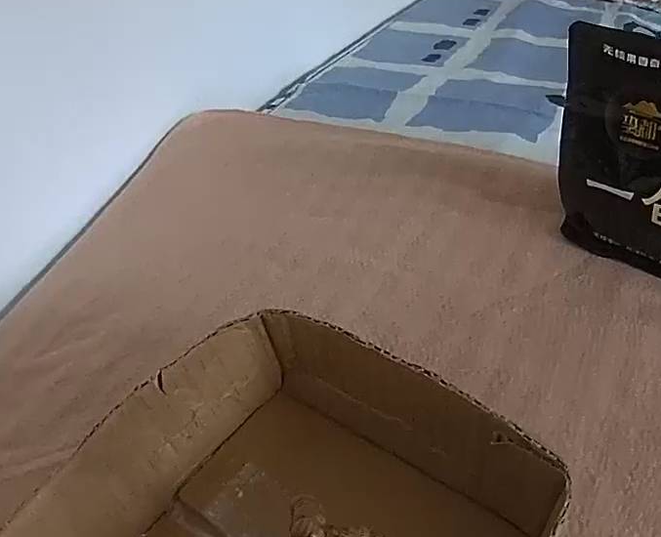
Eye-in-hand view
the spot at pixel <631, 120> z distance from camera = 309 millimeters
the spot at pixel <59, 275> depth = 429 millimeters
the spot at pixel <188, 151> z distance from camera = 513 millimeters
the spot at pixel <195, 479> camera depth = 274 millimeters
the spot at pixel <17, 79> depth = 392 millimeters
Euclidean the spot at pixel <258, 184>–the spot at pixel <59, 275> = 170 millimeters
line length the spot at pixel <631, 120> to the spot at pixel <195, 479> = 308 millimeters
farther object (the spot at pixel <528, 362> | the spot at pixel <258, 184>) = the spot at pixel <258, 184>
